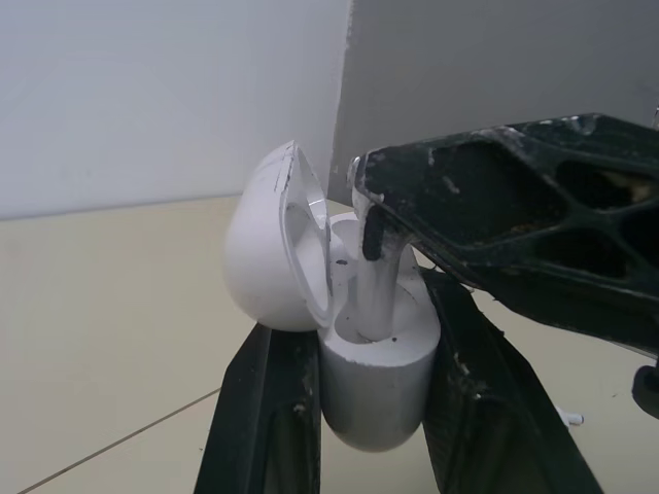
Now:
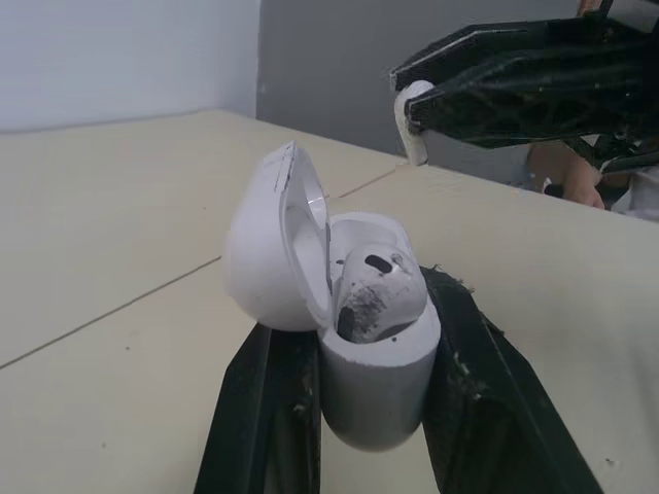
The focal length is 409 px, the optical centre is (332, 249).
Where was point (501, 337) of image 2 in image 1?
on the gripper
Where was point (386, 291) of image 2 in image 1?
moved
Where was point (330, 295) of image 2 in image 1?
moved
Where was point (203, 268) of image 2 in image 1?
hidden
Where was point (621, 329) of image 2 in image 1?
out of view
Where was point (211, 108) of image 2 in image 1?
hidden
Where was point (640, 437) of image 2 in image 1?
out of view
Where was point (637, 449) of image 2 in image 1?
out of view
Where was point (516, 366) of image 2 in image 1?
on the gripper
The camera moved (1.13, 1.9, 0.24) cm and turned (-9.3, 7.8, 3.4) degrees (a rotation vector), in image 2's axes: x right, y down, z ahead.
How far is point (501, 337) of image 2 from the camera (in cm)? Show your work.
Match in image 1: it moves with the camera, so can't triangulate
Estimated depth ≈ 6.5 cm
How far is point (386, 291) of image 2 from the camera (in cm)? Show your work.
Match in image 1: it moved, so can't triangulate
Estimated depth ≈ 6.4 cm
